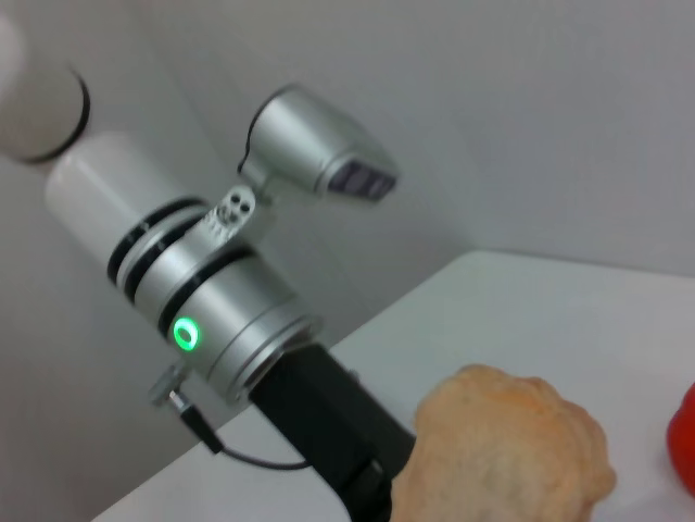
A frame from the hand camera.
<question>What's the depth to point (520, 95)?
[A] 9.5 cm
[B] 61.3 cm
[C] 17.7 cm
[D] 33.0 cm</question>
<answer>[B] 61.3 cm</answer>
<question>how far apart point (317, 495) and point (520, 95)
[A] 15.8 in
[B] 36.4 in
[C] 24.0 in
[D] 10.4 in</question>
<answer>[A] 15.8 in</answer>
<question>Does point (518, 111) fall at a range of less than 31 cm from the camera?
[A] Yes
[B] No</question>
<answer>[B] No</answer>
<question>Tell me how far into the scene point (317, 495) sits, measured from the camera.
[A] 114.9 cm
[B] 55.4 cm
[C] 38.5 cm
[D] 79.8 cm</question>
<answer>[B] 55.4 cm</answer>
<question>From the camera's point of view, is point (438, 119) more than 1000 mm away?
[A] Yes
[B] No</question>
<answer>[B] No</answer>
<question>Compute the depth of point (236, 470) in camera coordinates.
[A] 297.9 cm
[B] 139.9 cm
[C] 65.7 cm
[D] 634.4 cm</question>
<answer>[C] 65.7 cm</answer>
